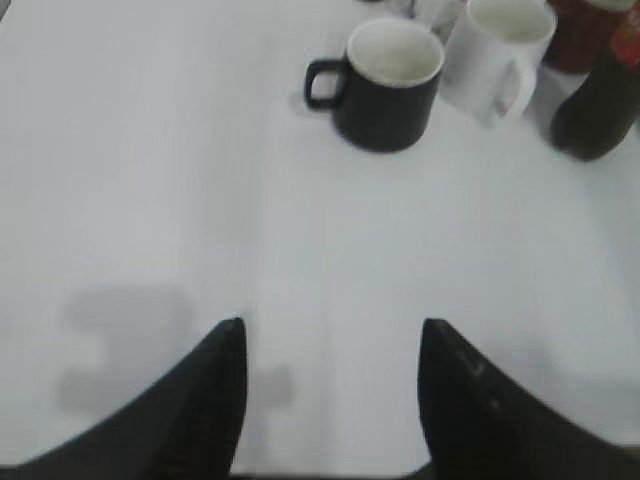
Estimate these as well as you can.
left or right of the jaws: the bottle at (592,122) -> right
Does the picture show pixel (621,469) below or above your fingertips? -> below
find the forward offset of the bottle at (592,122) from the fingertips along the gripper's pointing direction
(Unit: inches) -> 12.7
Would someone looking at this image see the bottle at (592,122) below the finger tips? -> no
